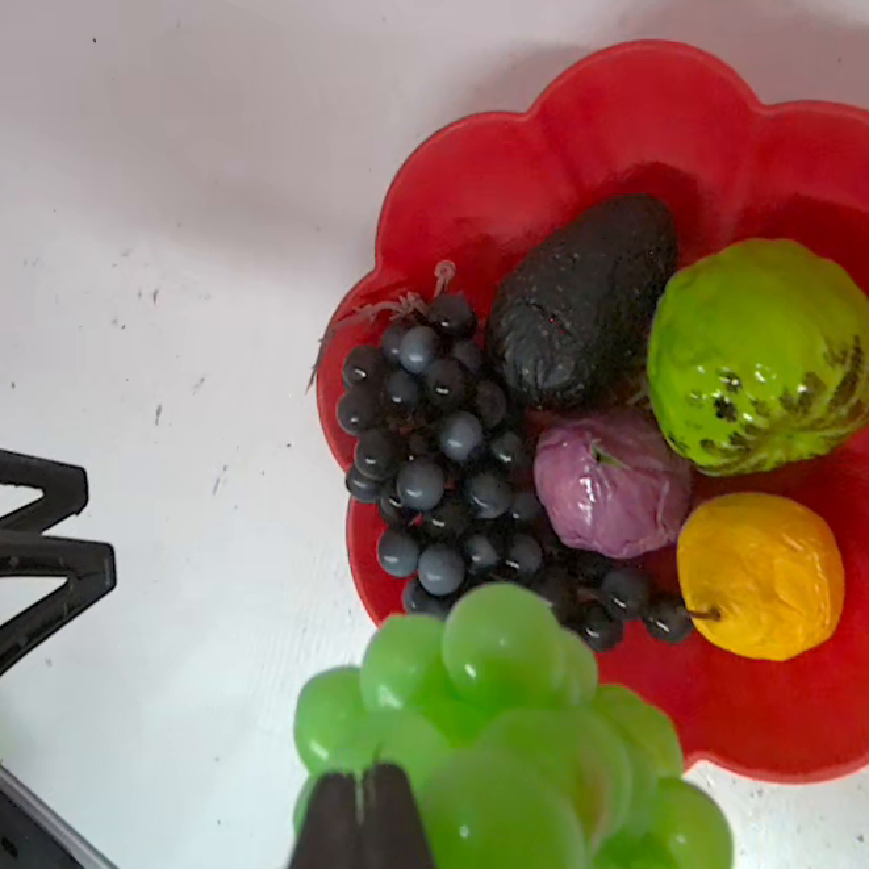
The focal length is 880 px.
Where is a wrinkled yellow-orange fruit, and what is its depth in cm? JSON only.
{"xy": [759, 560], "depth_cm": 29.1}
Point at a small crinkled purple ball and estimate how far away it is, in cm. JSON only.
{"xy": [610, 472], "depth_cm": 31.8}
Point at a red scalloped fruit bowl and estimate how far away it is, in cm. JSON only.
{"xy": [654, 122], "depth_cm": 34.3}
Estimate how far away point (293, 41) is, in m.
0.48
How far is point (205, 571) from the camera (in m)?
0.48
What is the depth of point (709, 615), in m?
0.29
